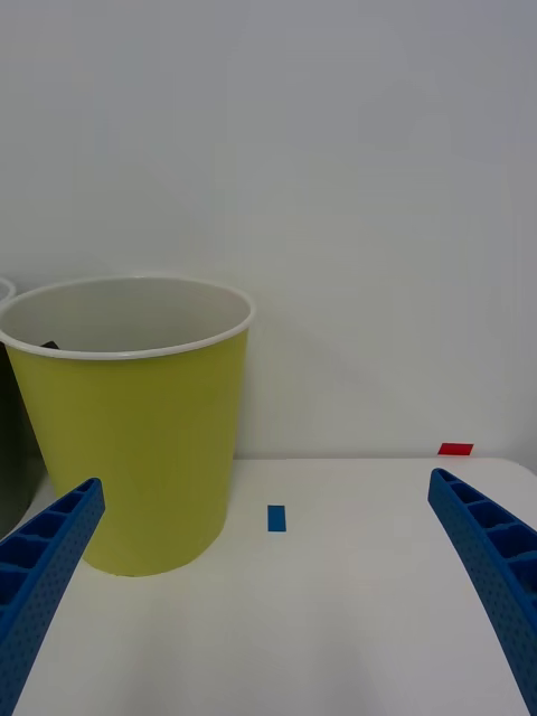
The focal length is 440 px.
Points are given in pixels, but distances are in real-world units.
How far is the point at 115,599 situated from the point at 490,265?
487 millimetres

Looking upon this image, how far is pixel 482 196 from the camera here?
0.433 m

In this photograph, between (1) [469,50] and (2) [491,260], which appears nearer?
(1) [469,50]

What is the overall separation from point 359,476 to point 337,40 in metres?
0.448

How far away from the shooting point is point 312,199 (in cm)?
42.7

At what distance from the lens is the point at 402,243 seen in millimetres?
450

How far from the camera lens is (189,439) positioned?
34.0 centimetres

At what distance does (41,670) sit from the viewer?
0.317m

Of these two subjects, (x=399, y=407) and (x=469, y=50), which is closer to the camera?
(x=469, y=50)

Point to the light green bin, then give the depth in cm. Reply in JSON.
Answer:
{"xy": [135, 449], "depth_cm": 32.2}

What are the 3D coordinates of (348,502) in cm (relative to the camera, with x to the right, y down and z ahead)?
(9.1, 16.1, 49.1)

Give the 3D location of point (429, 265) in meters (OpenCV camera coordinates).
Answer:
(0.171, -0.099, 0.462)

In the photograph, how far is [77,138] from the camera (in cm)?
39.5

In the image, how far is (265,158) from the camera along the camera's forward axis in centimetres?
40.9

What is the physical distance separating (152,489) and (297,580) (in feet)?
0.527

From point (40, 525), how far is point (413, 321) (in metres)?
0.444

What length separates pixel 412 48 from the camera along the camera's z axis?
374 mm

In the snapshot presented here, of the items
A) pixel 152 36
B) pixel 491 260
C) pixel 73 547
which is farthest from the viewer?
pixel 491 260
